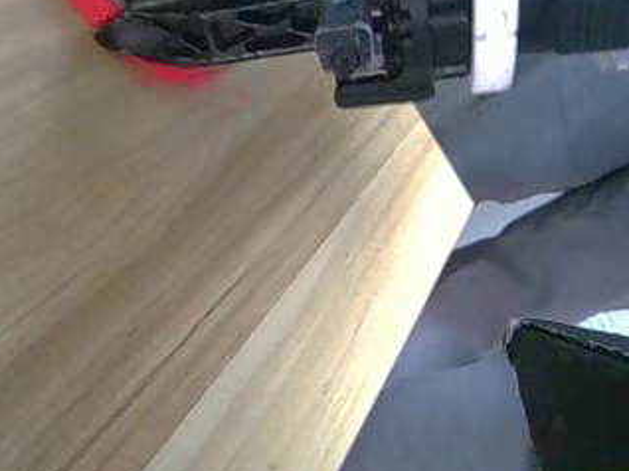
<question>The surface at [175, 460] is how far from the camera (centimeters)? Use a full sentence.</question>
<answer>The surface at [175, 460] has a depth from the camera of 20.3 centimeters.</answer>
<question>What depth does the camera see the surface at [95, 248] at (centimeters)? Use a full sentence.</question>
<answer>The camera sees the surface at [95, 248] at a depth of 21.0 centimeters.</answer>
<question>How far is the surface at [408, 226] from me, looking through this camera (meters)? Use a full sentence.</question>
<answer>The surface at [408, 226] has a depth from the camera of 0.358 meters.</answer>
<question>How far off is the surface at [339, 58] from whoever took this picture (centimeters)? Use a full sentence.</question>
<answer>The camera is separated from the surface at [339, 58] by 18.4 centimeters.</answer>
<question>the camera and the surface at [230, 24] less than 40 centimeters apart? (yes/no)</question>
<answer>Yes</answer>
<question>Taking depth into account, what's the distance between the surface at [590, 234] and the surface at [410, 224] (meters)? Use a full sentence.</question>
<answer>The actual distance between the surface at [590, 234] and the surface at [410, 224] is close to 0.569 meters.</answer>
